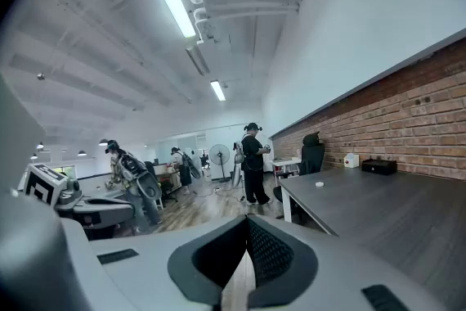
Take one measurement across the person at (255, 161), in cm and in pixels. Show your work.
Actual size ≈ 147.7 cm
Opposite edges: (254, 123), (257, 202)
Size in pixels = √((257 - 254)² + (202 - 123)²) = 79 px
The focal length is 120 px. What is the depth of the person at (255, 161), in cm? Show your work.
Distance from the camera = focal length × actual size / size in pixels = 120 × 147.7 / 79 = 224.4 cm
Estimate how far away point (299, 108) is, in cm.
182.9
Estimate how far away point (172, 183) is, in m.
3.066
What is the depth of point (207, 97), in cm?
442.0
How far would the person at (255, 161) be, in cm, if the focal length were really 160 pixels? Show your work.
Distance from the camera = focal length × actual size / size in pixels = 160 × 147.7 / 79 = 299.1 cm
